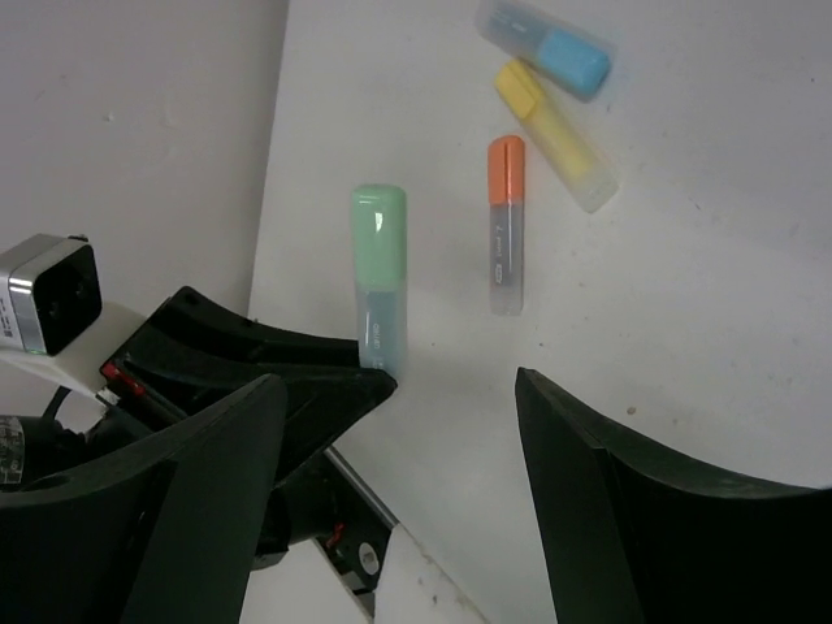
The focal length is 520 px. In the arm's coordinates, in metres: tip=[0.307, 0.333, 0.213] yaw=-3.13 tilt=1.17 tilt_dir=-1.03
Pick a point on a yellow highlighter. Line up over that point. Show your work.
Yellow highlighter: pixel (585, 174)
Where the gripper would land: (681, 360)
Error right in the image ~ -0.047 m
Error up in the image ~ 0.109 m
Image right, in the arm's axes = (cos(yaw), sin(yaw)) = (cos(-3.13), sin(-3.13)) = (-1.000, -0.012)
Image up, in the arm's axes = (-sin(yaw), cos(yaw)) = (0.012, -1.000)
Move = error right * image right + error up * image up = -0.047 * (-1.000, -0.012) + 0.109 * (0.012, -1.000) = (0.048, -0.108) m
Target = tip + move = (0.307, 0.333) + (0.048, -0.108) = (0.355, 0.225) m
Length of the move = sqrt(0.048**2 + (-0.108)**2) = 0.118 m
Lined up before moving (within 0.02 m)? 0.118 >= 0.02, so no
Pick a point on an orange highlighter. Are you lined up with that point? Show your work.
Orange highlighter: pixel (507, 152)
Where the gripper would land: (681, 360)
Error right in the image ~ -0.096 m
Error up in the image ~ 0.133 m
Image right, in the arm's axes = (cos(yaw), sin(yaw)) = (cos(-3.13), sin(-3.13)) = (-1.000, -0.012)
Image up, in the arm's axes = (-sin(yaw), cos(yaw)) = (0.012, -1.000)
Move = error right * image right + error up * image up = -0.096 * (-1.000, -0.012) + 0.133 * (0.012, -1.000) = (0.098, -0.132) m
Target = tip + move = (0.307, 0.333) + (0.098, -0.132) = (0.405, 0.201) m
Length of the move = sqrt(0.098**2 + (-0.132)**2) = 0.164 m
Lined up (within 0.02 m)? 0.164 >= 0.02, so no
